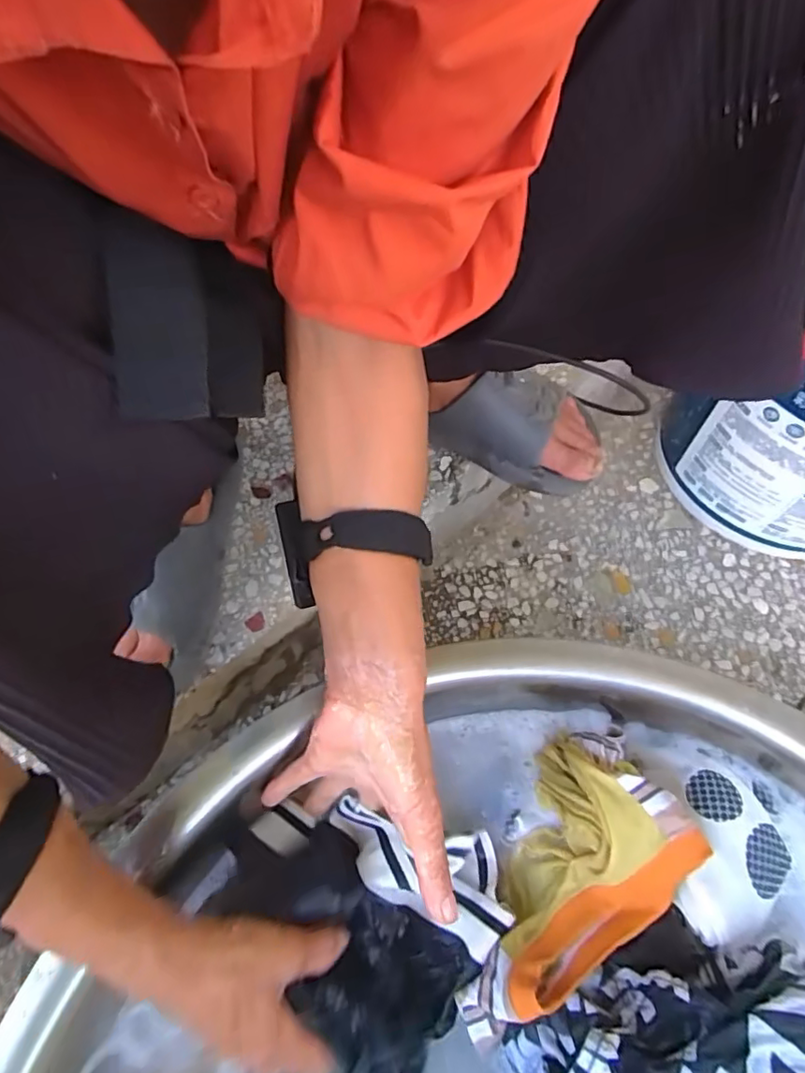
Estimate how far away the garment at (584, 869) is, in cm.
36.9
